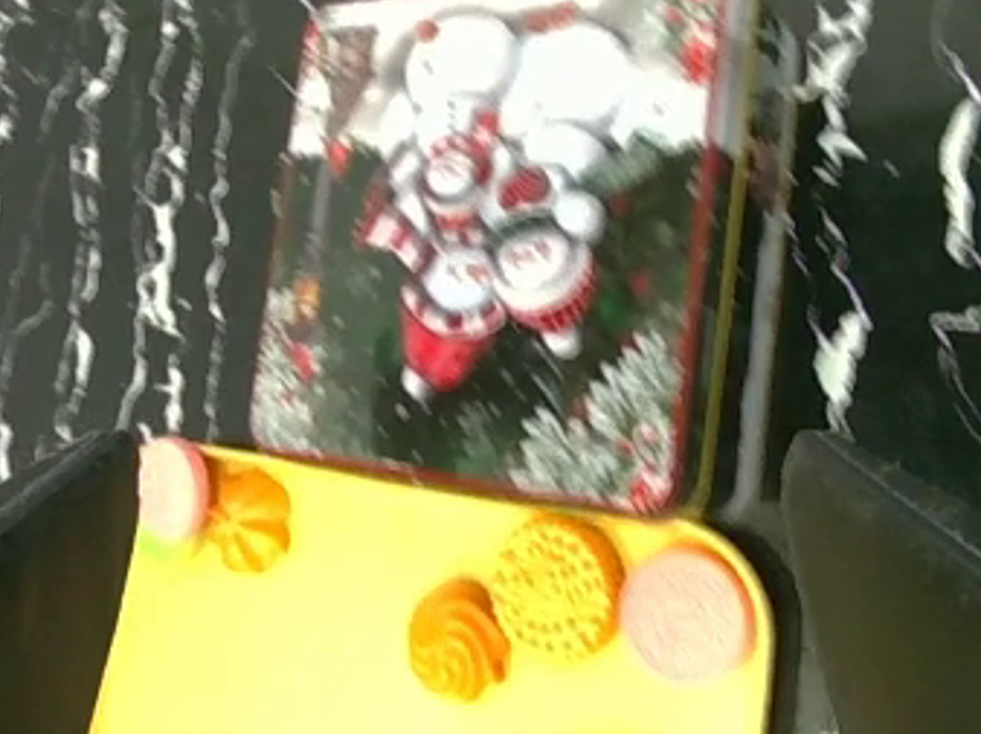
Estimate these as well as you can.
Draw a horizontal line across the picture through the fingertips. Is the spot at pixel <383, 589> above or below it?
In the picture, the spot at pixel <383, 589> is below the fingertips.

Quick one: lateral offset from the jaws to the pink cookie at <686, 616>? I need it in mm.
It comes to 71 millimeters right.

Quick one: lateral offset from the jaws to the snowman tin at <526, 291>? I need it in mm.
It comes to 20 millimeters right.

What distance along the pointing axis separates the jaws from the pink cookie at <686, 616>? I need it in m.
Looks like 0.076 meters.

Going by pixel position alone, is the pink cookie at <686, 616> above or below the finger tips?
The pink cookie at <686, 616> appears below the finger tips in the photo.

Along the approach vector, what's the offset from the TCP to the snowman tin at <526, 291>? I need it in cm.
14.9 centimeters more.

